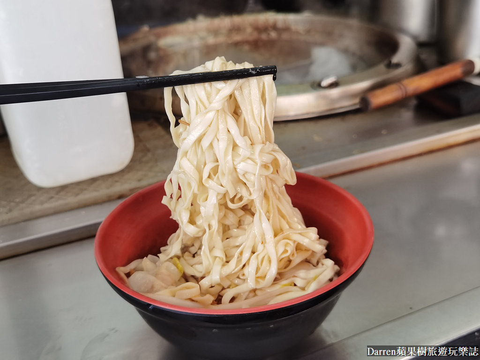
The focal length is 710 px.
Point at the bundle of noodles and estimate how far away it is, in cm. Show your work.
Pixel: (231, 205)
Opposite edges: (221, 57), (236, 306)
Span in the image = sqrt((236 - 221)^2 + (306 - 57)^2) = 249 px
Actual span: about 15.8 cm
Distance = focal length * actual span / span in the image = 710 * 15.8 / 249 = 45.1 cm
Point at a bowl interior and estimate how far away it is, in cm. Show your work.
Pixel: (158, 226)
Opposite edges: (96, 240), (371, 224)
Span in the image = sqrt((371 - 96)^2 + (240 - 224)^2) = 275 px
Actual span: about 18.2 cm
Distance = focal length * actual span / span in the image = 710 * 18.2 / 275 = 47.0 cm
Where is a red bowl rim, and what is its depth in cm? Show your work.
Pixel: (251, 309)
Opposite edges: (103, 274), (370, 251)
Span in the image = sqrt((370 - 103)^2 + (274 - 251)^2) = 268 px
Actual span: about 15.0 cm
Distance = focal length * actual span / span in the image = 710 * 15.0 / 268 = 39.7 cm
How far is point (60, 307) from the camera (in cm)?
49.5
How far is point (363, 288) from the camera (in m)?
0.50
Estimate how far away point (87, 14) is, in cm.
51.4
